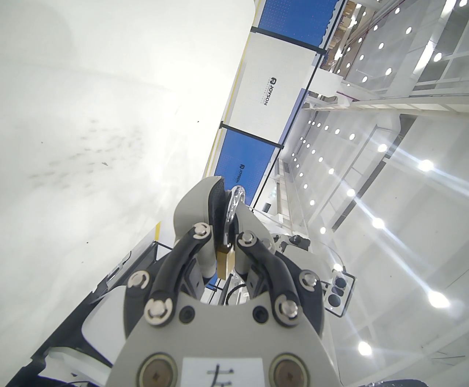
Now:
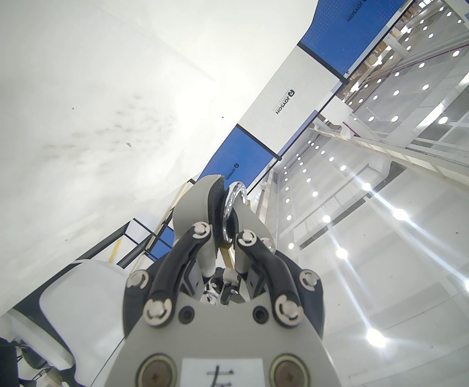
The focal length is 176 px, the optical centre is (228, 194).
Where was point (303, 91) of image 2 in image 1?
[284, 75]
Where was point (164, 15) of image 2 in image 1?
[88, 50]
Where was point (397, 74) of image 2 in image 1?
[375, 27]
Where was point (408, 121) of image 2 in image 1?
[403, 70]
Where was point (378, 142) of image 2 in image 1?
[379, 100]
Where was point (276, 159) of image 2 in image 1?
[279, 148]
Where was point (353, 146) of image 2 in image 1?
[355, 111]
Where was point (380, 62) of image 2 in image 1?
[355, 22]
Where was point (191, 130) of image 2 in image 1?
[167, 140]
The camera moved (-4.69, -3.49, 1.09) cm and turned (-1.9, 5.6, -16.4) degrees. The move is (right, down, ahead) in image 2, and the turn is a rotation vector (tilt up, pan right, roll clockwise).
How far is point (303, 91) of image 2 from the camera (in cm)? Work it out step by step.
In image 1: (284, 75)
Lens distortion: small
With the camera's turn undone = (284, 75) rotated by (1.9, -5.6, 16.4) degrees = (298, 89)
Shift in x = 298 − 303 = -5 px, too small to triangulate
Estimated depth ≈ 276.9 cm
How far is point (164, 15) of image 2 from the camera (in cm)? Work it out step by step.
In image 1: (88, 50)
Lens distortion: too large to triangulate
Estimated depth ≈ 10.9 cm
